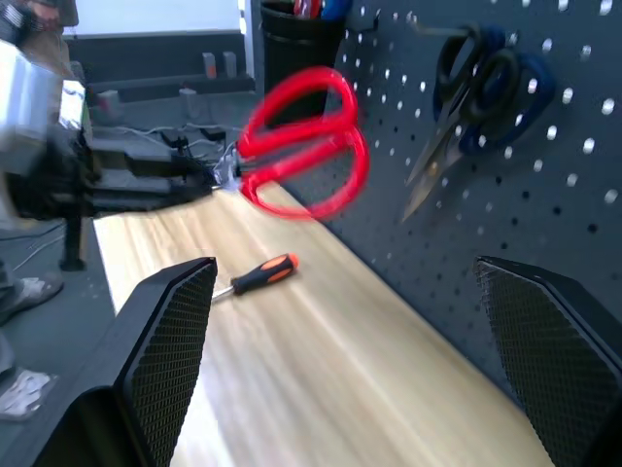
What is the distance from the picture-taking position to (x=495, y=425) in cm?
32.9

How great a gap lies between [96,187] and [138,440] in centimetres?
20.8

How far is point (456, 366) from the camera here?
37.5 cm

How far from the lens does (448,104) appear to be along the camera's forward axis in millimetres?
284

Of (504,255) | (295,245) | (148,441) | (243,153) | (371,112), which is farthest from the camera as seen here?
(295,245)

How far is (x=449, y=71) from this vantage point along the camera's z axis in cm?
27.9

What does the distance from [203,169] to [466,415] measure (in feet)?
0.990

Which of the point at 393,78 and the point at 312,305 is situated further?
the point at 312,305

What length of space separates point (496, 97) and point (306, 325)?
277 mm

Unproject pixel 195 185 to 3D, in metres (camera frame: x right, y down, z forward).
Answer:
(-0.073, -0.032, 0.256)

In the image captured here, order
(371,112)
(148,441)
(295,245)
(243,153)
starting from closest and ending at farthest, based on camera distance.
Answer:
(148,441)
(243,153)
(371,112)
(295,245)

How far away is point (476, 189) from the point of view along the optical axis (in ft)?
1.028

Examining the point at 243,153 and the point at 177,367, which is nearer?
the point at 177,367

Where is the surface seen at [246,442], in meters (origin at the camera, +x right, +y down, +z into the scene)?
(-0.049, 0.171, 0.312)

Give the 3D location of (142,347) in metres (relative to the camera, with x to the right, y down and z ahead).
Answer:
(-0.027, 0.019, 0.063)

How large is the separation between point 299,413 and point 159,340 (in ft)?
0.981

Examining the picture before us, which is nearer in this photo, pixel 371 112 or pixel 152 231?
pixel 371 112

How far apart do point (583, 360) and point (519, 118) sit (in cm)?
24.2

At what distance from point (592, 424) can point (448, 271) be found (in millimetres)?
343

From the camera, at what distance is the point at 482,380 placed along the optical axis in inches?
14.30

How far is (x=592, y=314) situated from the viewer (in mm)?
68

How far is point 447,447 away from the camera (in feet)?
1.026

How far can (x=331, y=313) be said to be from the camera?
0.427 meters
